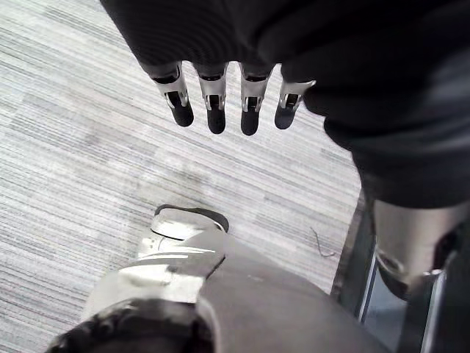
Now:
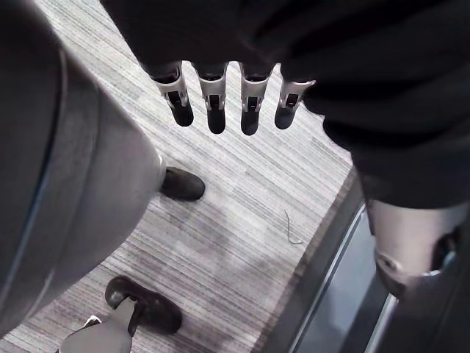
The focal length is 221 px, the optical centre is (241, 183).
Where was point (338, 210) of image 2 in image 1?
[363, 214]
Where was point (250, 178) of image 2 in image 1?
[270, 202]
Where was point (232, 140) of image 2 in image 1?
[245, 171]
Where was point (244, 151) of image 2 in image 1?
[259, 177]
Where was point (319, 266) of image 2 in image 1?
[357, 274]
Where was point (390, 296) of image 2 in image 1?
[435, 293]
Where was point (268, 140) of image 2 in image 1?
[279, 162]
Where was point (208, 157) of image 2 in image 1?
[227, 192]
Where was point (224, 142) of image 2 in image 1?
[238, 174]
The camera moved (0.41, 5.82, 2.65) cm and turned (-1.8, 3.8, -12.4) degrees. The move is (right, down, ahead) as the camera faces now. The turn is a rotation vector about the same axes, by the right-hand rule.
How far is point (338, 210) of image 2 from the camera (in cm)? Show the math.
In image 1: (363, 214)
Lens distortion: small
Corrected for the turn = (363, 214) rotated by (1.8, -3.8, 12.4) degrees = (336, 229)
Disparity in y = 229 - 210 = 19 px
Pixels from centre = 229 - 183 = 46 px
Depth = (focal length * move down - pixels from centre * move ahead) / disparity = (221 * 5.82 - 46 * 2.65) / 19 = (1286.22 - 121.9) / 19 = 1164.32 / 19 = 61.3 cm
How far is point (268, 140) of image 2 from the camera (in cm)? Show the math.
In image 1: (279, 162)
Lens distortion: small
Corrected for the turn = (279, 162) rotated by (1.8, -3.8, 12.4) degrees = (269, 162)
Disparity in y = 162 - 140 = 22 px
Pixels from centre = 162 - 183 = -21 px
Depth = (focal length * move down - pixels from centre * move ahead) / disparity = (221 * 5.82 - (-21) * 2.65) / 22 = (1286.22 - (-55.65)) / 22 = 1341.87 / 22 = 61.0 cm
